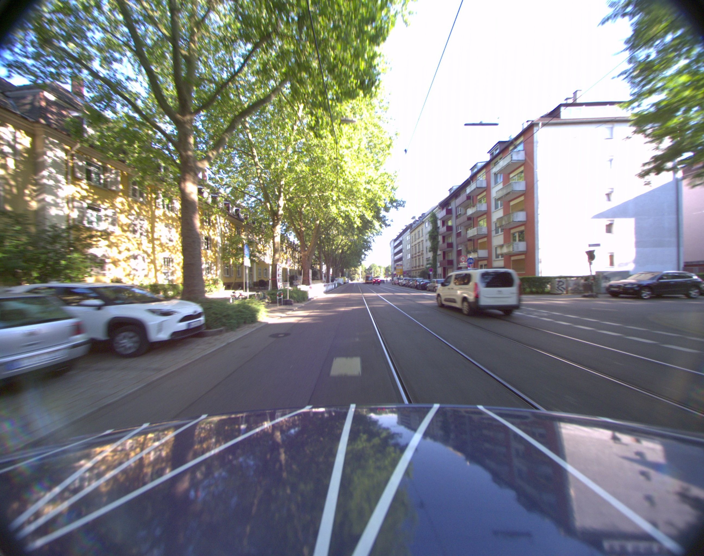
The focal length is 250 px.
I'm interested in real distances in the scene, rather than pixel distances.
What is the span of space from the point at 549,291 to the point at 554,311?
1009cm

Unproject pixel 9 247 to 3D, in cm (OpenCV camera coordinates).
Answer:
(-1450, -139, 1041)

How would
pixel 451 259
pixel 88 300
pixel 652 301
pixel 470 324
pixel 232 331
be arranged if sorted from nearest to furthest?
pixel 88 300 < pixel 232 331 < pixel 470 324 < pixel 652 301 < pixel 451 259

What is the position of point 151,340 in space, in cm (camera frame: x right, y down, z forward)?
(-411, 120, 503)

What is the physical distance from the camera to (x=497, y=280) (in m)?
8.16

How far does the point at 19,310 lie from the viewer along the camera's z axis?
137 inches

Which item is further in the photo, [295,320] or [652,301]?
[652,301]

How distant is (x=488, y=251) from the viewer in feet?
95.0

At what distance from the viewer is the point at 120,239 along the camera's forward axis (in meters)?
17.9

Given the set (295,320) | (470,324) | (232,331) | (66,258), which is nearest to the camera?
(232,331)

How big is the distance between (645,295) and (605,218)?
9.79 metres

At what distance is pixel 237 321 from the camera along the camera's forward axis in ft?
27.1

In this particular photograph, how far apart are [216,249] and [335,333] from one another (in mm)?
28288

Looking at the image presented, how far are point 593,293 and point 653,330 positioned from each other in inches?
400

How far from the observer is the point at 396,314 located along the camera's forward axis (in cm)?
1123

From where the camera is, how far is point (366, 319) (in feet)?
33.1

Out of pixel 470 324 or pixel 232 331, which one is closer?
pixel 232 331

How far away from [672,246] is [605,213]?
6396mm

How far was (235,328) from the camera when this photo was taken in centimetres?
788

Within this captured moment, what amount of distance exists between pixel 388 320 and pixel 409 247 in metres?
66.4

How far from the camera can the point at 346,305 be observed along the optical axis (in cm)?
1558

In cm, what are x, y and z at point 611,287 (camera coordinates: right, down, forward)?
(1662, 41, 1594)

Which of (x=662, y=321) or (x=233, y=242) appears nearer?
(x=662, y=321)
